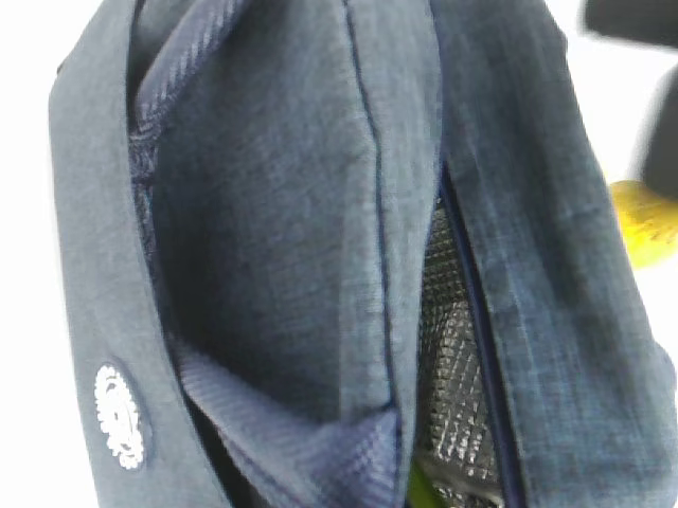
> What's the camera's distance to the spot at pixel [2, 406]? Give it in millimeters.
around 244 millimeters
